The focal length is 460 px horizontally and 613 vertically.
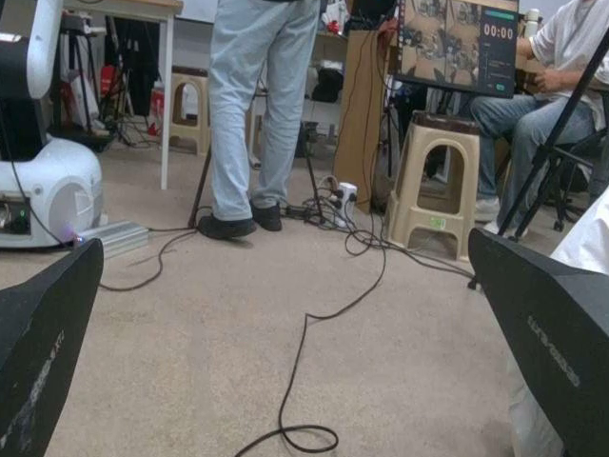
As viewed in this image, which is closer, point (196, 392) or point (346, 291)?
point (196, 392)

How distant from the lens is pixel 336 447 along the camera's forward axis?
3.224ft

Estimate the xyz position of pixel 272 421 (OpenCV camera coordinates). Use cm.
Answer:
(-7.2, 31.9, 101.5)

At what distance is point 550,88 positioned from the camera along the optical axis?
259.4 cm

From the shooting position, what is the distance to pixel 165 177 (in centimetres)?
242.7

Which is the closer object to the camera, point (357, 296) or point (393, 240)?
point (357, 296)

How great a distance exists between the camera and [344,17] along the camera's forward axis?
12.135ft

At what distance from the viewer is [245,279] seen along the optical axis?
5.285 feet

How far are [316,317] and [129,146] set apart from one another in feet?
7.03

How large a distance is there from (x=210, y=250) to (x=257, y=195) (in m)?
0.43

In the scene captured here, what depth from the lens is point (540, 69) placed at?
2863 mm

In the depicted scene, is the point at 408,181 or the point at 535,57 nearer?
the point at 408,181

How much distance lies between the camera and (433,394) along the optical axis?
1.23 metres

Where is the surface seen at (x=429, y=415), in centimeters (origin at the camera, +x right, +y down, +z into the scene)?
(29.4, 33.5, 114.1)

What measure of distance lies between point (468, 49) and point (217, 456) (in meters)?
1.89

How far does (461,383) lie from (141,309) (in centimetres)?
90.2

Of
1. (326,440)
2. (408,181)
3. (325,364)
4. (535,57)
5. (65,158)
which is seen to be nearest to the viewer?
(326,440)

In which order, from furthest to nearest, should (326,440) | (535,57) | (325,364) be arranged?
(535,57)
(325,364)
(326,440)

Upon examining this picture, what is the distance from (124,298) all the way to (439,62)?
1.60m

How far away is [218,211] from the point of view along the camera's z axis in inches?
73.53

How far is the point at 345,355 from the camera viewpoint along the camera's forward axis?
4.271 ft

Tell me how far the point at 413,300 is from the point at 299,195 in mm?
1057

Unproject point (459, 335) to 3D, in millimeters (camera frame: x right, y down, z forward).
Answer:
(483, 256, 1532)
